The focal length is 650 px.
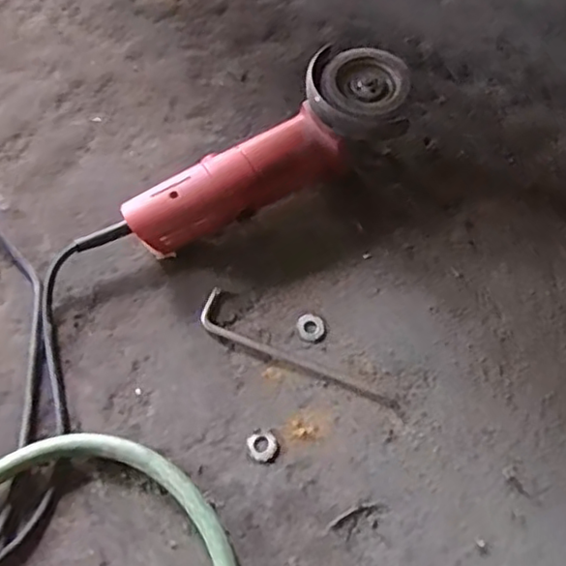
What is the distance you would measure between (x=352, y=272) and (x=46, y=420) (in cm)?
28.1

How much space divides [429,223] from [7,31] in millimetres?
494

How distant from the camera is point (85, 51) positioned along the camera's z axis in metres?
0.669

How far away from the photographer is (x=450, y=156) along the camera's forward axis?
0.643 m

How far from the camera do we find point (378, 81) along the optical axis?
0.558 meters

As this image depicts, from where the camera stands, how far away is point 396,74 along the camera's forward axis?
0.558 metres

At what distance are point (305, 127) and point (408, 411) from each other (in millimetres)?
260

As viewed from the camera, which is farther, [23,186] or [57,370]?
[23,186]

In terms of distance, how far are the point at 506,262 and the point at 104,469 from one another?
38.8cm

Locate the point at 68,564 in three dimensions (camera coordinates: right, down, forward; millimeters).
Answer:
(-152, 197, 494)

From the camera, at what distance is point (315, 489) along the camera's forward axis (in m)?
0.517

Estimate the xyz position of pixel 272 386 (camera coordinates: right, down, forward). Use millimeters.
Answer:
(-8, 83, 546)

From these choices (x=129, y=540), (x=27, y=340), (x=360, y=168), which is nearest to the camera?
(x=129, y=540)

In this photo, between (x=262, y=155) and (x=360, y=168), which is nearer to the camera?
(x=262, y=155)

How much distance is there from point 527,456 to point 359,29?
46.2 centimetres

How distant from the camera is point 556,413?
54.7 cm

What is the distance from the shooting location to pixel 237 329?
0.565m

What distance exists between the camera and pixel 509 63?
2.292ft

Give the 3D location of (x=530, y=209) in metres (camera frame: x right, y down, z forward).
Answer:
(0.245, -0.073, 0.623)

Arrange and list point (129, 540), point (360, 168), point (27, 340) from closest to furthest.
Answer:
point (129, 540), point (27, 340), point (360, 168)

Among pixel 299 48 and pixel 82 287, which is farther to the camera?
pixel 299 48

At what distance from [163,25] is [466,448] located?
52.3cm

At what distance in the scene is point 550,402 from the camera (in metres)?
0.551
